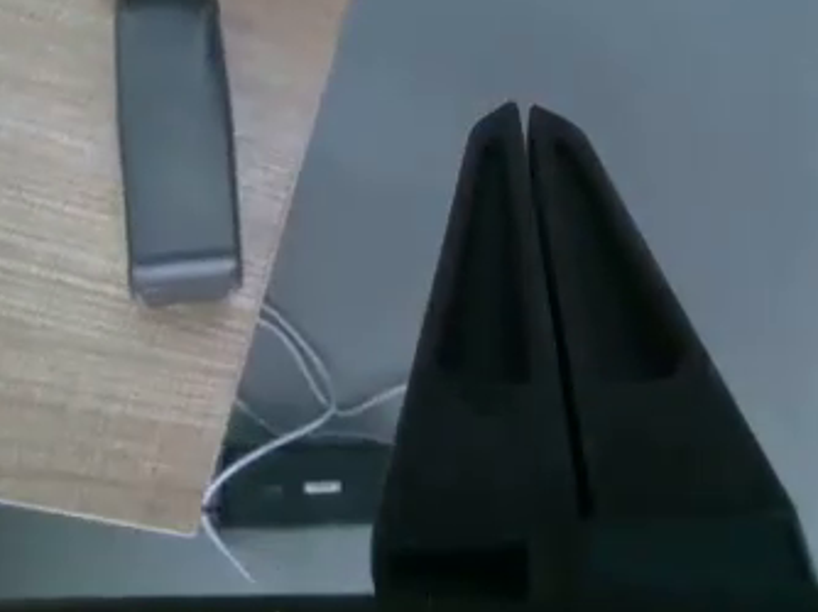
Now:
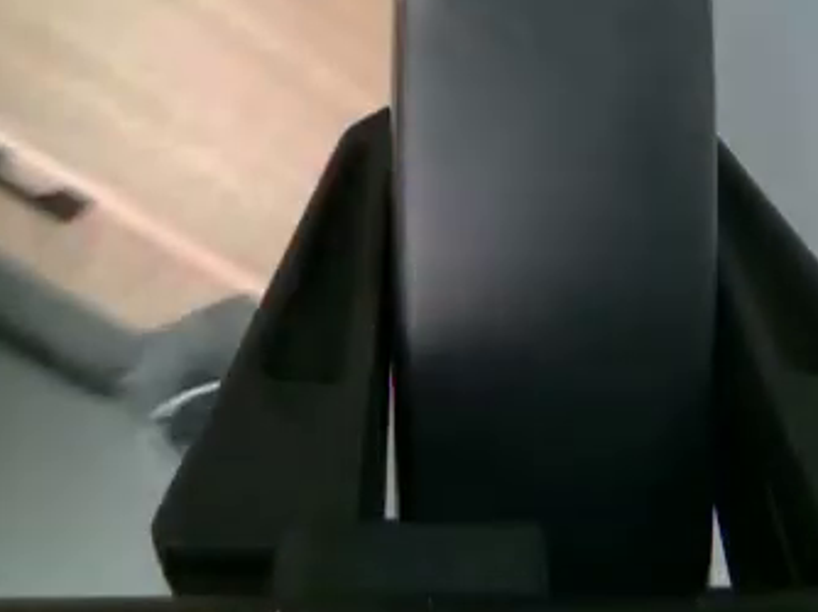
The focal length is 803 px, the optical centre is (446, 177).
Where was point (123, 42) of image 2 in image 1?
out of view
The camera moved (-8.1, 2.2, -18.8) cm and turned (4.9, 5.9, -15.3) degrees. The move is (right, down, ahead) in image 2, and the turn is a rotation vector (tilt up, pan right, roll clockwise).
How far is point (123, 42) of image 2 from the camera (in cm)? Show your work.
Match in image 1: out of view, so can't triangulate
Depth by eye ≈ 43.3 cm
